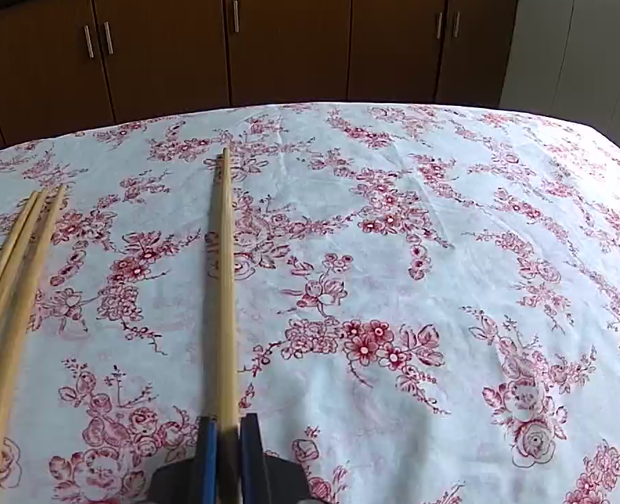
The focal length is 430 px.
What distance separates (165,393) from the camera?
13.1 centimetres

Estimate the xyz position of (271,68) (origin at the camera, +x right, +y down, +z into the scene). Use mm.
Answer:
(-102, -612, 1322)

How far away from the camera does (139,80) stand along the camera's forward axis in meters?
1.184

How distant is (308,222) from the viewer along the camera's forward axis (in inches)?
8.36

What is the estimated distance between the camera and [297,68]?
1353mm

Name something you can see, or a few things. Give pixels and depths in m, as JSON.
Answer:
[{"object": "chopstick", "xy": [222, 303], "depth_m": 0.163}]

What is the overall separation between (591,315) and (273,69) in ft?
4.367

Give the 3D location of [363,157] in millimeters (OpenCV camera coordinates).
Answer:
(36, -62, 274)

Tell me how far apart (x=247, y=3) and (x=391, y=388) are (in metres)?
1.315

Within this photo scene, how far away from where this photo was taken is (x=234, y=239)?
19.7 centimetres

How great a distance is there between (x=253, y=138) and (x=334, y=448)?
217 millimetres

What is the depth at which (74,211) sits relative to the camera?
209 millimetres

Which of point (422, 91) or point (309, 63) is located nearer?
point (309, 63)

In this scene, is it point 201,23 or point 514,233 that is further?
point 201,23

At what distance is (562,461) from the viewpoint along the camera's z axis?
0.123 metres

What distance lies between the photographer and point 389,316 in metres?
0.169

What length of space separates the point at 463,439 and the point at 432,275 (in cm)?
8.1

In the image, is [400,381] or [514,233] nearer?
[400,381]
